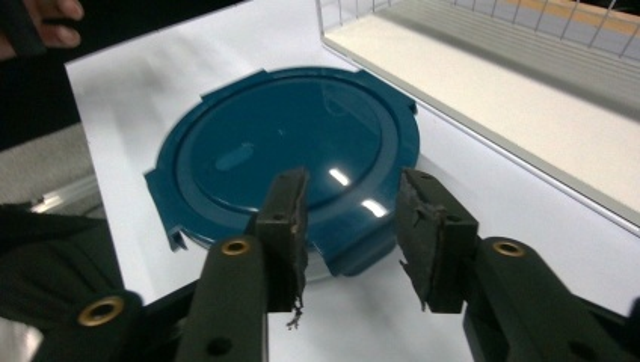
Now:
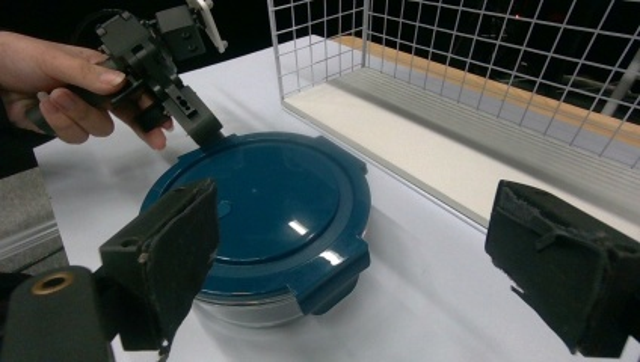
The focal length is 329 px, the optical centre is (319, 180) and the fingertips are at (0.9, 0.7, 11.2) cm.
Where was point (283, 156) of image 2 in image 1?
[318, 94]
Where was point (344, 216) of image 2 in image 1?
[387, 163]
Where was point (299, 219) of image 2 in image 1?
[333, 166]
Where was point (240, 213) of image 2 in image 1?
[264, 157]
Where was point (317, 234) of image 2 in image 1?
[353, 184]
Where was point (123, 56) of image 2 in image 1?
out of view
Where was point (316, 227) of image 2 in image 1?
[352, 175]
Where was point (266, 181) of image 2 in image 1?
[296, 123]
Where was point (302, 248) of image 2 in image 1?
[334, 198]
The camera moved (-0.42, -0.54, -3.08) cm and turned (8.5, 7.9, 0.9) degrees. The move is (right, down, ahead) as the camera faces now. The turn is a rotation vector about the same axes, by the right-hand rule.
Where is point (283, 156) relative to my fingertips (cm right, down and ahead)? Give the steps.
In image 1: (318, 94)
Lens distortion: small
With the camera's turn undone = (318, 94) rotated by (-8.5, -7.9, -0.9) degrees = (272, 144)
Shift in y = 144 - 156 = -12 px
Pixels from centre = 144 - 180 = -36 px
Depth = (focal length * move down - pixels from centre * move ahead) / shift = (329 * (-0.54) - (-36) * (-3.08)) / (-12) = (-177.66 - 110.88) / (-12) = -288.54 / (-12) = 24.0 cm
Right of the camera = (x - centre x) * depth / focal length = (283 - 319) * 24.0 / 329 = -2.6 cm
Down from the camera = (y - centre y) * depth / focal length = (156 - 180) * 24.0 / 329 = -1.8 cm
From the fingertips = (right, down, depth) - fingertips = (-2.6, -1.8, 24.0) - (0.9, 0.7, 11.2) = (-3.5, -2.5, 12.8) cm
Between the fingers? no
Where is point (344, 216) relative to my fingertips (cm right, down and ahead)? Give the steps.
In image 1: (387, 163)
Lens distortion: small
With the camera's turn undone = (387, 163) rotated by (-8.5, -7.9, -0.9) degrees = (341, 211)
Shift in y = 211 - 216 = -5 px, too small to triangulate
Depth by eye: about 19.5 cm
Right of the camera = (x - centre x) * depth / focal length = (344 - 319) * 19.5 / 329 = 1.5 cm
Down from the camera = (y - centre y) * depth / focal length = (216 - 180) * 19.5 / 329 = 2.1 cm
From the fingertips = (right, down, depth) - fingertips = (1.5, 2.1, 19.5) - (0.9, 0.7, 11.2) = (0.6, 1.4, 8.3) cm
Between the fingers? no
